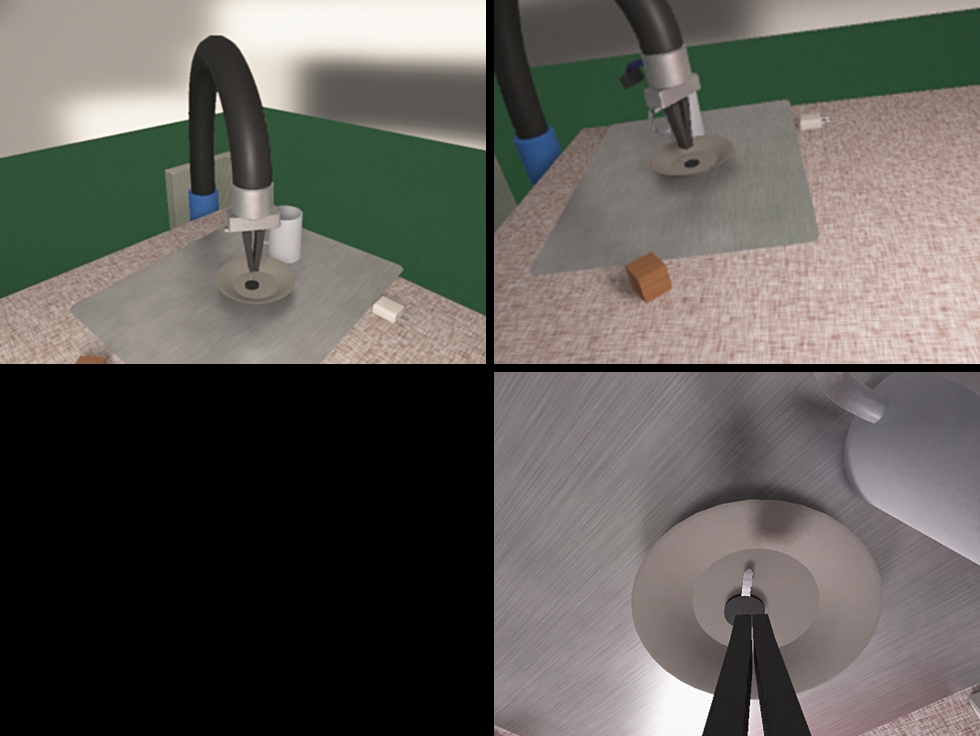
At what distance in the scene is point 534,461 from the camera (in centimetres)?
13.9

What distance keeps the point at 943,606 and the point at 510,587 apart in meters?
0.302

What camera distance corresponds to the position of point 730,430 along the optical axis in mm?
129

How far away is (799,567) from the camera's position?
15.7 centimetres

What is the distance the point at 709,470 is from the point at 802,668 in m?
0.154

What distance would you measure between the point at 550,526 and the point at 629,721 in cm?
19.6

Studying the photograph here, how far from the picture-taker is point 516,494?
0.147m

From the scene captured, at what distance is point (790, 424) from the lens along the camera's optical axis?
0.126m

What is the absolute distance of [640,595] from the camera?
151mm

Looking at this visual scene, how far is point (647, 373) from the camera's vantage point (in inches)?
4.71

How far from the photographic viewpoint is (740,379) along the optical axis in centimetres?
11.9

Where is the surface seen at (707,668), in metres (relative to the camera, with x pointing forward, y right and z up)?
(0.185, -0.022, -0.086)

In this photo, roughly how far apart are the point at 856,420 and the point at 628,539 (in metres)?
0.142

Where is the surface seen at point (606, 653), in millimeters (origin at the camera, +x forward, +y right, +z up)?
(200, -102, -80)

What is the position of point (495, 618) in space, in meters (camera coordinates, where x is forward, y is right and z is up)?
(0.187, -0.173, -0.047)

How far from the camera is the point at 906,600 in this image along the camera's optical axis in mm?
171

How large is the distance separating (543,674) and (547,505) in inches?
6.01
